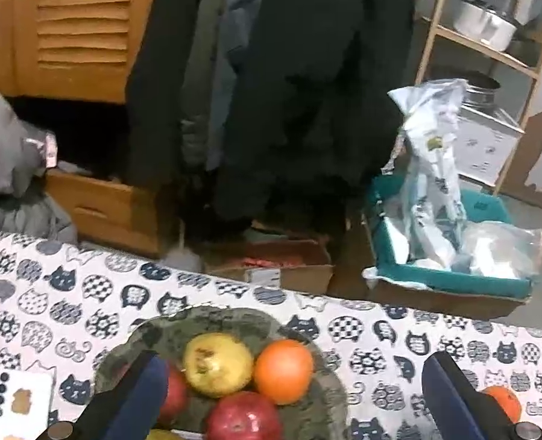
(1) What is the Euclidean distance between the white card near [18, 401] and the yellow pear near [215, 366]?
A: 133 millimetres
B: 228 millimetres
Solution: B
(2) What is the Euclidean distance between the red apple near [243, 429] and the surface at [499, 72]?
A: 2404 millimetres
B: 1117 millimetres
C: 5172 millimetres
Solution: B
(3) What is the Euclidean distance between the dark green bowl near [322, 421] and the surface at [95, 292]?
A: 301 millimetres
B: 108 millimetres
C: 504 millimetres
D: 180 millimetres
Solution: A
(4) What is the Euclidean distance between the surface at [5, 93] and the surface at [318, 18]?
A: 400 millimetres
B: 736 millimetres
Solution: B
